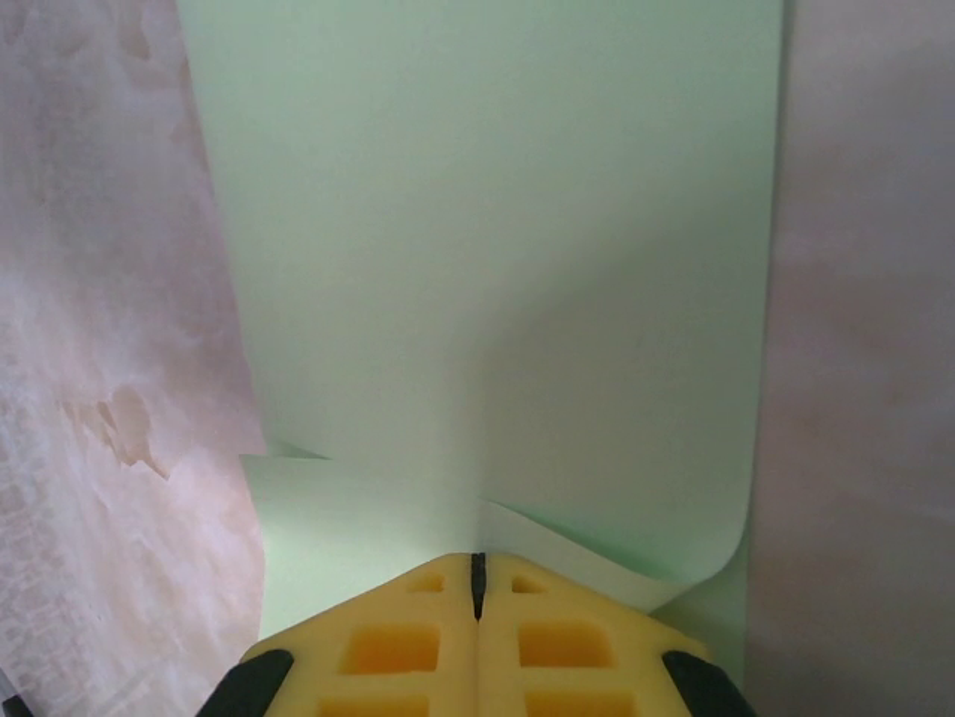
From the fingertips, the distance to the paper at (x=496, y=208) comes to 5.8 cm.
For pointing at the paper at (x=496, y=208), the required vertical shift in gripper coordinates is up.
